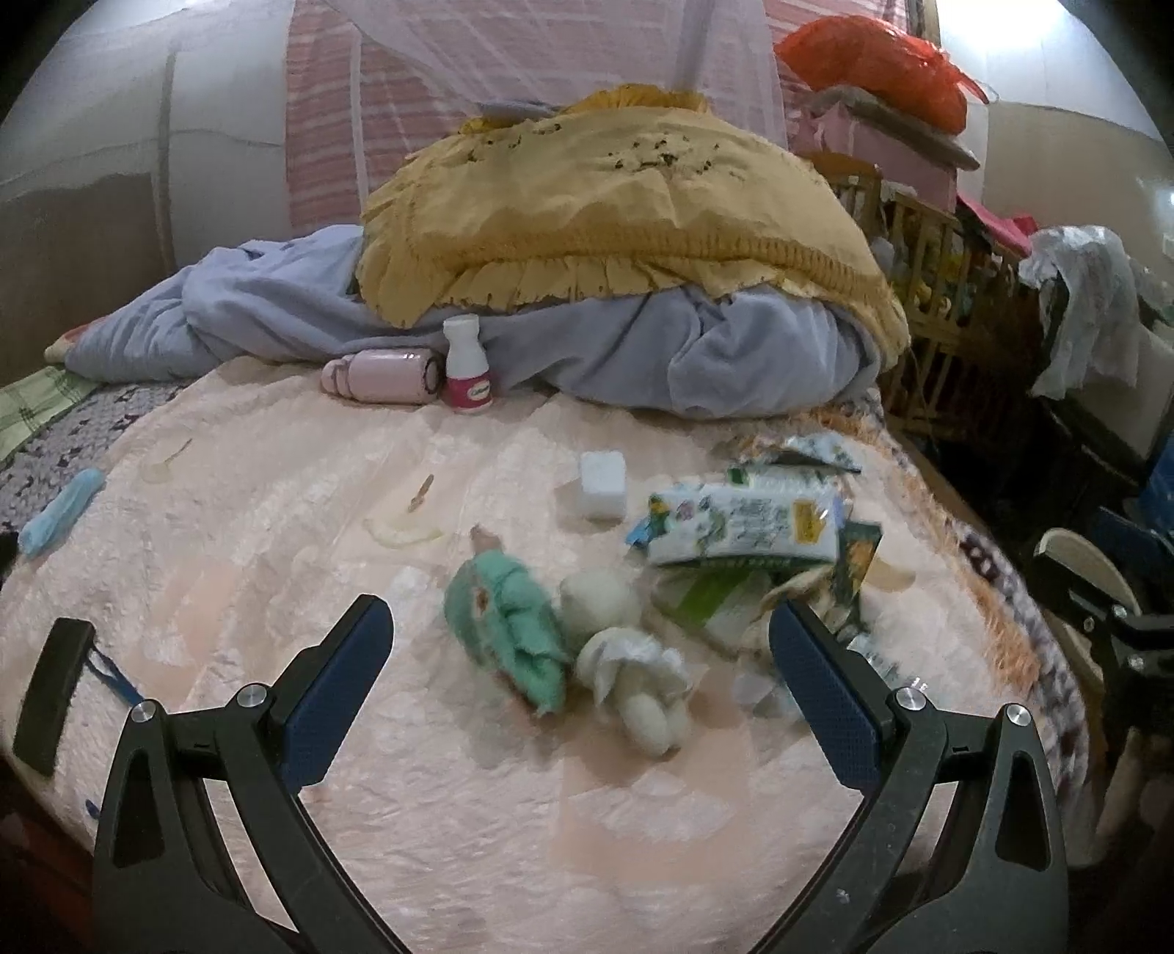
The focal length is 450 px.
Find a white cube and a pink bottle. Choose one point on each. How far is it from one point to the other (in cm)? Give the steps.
White cube: pixel (602, 475), depth ≈ 36.8 cm
Pink bottle: pixel (377, 376), depth ≈ 48.9 cm
Gap in the image plane ≈ 28.4 cm
Depth gap = 48.9 - 36.8 = 12.1 cm
Total distance = sqrt(gap in the image plane^2 + depth gap^2) = sqrt(28.4^2 + 12.1^2) = 30.9 cm
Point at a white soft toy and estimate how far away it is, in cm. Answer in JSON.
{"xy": [632, 674], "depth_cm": 20.3}
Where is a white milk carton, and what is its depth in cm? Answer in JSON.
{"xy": [741, 518], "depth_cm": 25.6}
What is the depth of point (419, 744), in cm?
20.2
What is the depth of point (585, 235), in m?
0.426
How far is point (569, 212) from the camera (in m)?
0.411
